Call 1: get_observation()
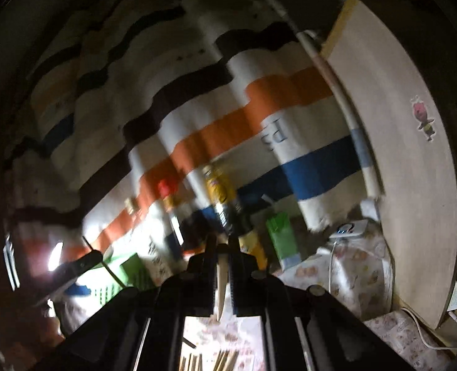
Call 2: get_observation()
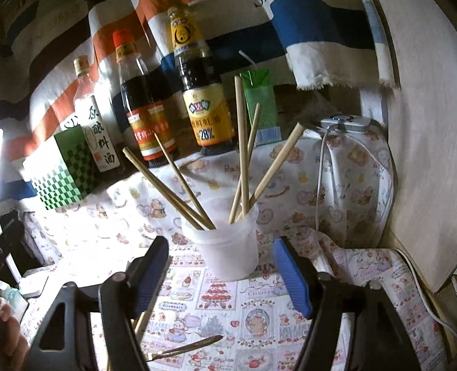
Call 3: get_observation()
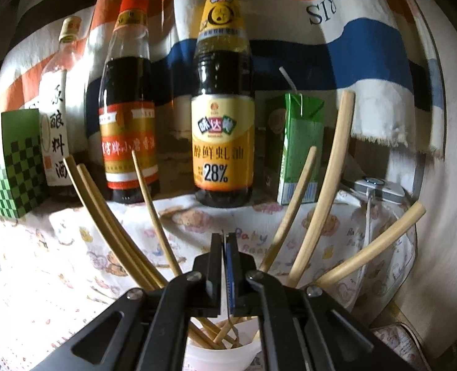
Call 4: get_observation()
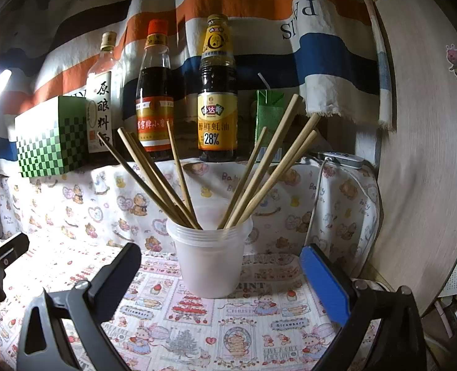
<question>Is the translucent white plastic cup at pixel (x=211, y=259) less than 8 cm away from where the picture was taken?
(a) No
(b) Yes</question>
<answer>a</answer>
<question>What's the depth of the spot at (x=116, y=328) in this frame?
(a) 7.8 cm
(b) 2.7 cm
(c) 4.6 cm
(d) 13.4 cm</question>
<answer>d</answer>
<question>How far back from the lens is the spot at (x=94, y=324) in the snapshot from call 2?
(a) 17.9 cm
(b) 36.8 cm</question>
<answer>a</answer>
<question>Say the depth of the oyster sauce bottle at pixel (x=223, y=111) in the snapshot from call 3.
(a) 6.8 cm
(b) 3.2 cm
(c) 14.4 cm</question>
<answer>c</answer>
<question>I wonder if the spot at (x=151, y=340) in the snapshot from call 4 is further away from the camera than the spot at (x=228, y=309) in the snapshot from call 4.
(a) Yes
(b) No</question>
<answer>b</answer>
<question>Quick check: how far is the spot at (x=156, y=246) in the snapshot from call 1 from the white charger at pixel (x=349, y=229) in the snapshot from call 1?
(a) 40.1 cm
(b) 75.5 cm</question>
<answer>a</answer>
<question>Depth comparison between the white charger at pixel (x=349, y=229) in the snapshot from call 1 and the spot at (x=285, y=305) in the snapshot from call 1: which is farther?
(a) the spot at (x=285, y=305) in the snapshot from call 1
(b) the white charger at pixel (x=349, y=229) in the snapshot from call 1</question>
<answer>b</answer>
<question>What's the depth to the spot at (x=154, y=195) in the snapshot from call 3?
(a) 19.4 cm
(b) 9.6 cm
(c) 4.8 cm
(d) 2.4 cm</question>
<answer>a</answer>
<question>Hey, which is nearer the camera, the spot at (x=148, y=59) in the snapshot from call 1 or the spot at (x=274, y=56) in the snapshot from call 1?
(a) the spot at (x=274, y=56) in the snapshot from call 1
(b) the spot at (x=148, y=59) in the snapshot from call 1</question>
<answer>a</answer>
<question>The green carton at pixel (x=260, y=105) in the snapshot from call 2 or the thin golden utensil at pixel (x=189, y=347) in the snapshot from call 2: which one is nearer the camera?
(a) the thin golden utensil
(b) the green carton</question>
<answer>a</answer>
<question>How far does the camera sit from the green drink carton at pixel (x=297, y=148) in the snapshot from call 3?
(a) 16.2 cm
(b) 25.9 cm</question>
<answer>a</answer>
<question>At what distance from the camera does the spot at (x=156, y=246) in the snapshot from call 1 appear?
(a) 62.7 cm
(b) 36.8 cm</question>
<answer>b</answer>
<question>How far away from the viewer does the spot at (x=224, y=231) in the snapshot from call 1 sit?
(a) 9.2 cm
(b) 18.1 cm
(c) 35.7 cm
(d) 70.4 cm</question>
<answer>c</answer>
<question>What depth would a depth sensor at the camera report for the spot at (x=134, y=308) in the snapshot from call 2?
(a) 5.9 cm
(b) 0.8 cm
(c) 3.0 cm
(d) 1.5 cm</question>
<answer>a</answer>
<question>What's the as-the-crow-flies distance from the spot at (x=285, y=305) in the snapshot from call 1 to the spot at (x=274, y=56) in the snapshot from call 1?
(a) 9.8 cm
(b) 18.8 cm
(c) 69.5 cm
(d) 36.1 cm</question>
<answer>d</answer>
